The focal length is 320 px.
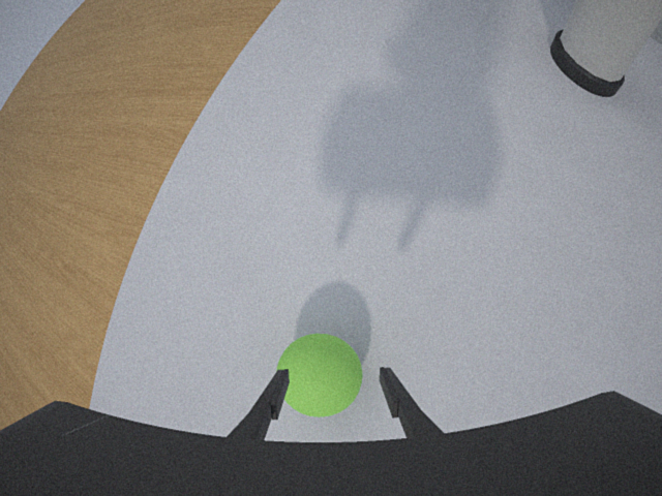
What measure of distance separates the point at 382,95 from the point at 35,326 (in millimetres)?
1771

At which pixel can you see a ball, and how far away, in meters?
(321,374), 0.149 meters

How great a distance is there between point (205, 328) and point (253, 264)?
6.0cm

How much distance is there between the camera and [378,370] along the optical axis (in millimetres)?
189

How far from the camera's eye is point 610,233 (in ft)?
0.602

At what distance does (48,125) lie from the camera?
1490 millimetres

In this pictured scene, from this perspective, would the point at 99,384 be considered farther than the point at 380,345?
Yes

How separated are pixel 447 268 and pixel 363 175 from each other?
0.089 m

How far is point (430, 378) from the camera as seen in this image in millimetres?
183

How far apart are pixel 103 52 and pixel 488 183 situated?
104.34 inches

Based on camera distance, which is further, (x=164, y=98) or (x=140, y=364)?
(x=164, y=98)

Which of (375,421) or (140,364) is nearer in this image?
(375,421)

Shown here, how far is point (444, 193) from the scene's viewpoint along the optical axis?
0.214 metres

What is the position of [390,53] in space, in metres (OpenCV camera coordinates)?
(0.056, -0.184, 0.259)

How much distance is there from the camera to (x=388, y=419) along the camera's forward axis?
0.180m

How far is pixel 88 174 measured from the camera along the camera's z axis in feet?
4.004

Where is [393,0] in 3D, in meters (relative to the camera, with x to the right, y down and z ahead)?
(0.072, -0.286, 0.285)

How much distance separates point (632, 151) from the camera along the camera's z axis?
0.195 meters
